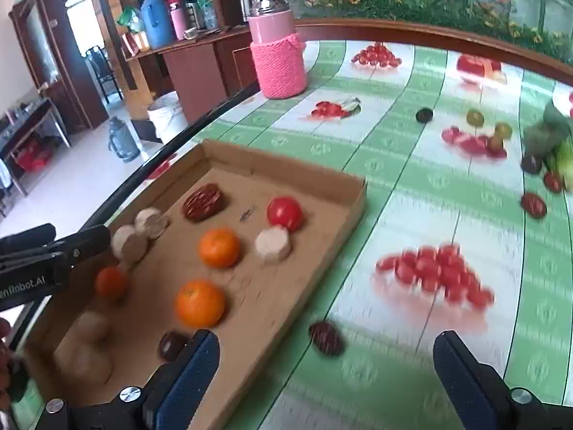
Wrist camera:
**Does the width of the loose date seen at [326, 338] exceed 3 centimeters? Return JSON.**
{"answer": false}

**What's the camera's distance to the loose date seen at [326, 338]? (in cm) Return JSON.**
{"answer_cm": 18.3}

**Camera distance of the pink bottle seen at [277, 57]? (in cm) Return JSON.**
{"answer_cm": 36.8}

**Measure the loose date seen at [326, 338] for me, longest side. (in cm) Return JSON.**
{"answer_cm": 2.7}

